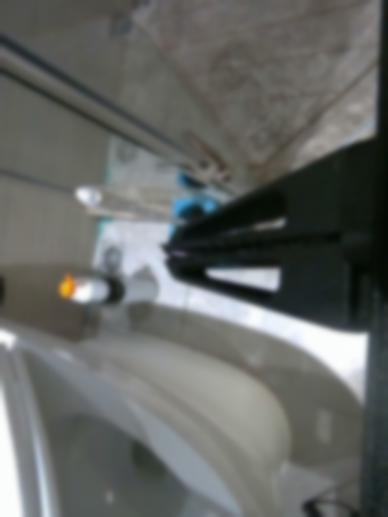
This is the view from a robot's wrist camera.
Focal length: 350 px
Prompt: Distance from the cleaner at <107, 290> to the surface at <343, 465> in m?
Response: 0.609

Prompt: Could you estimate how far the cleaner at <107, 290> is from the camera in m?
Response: 0.780

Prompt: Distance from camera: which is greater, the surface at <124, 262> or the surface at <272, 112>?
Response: surface at <124, 262>

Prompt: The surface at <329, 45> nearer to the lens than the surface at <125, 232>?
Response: Yep.

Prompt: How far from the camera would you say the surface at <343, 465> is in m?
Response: 0.643

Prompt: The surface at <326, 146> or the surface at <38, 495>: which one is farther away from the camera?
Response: surface at <326, 146>

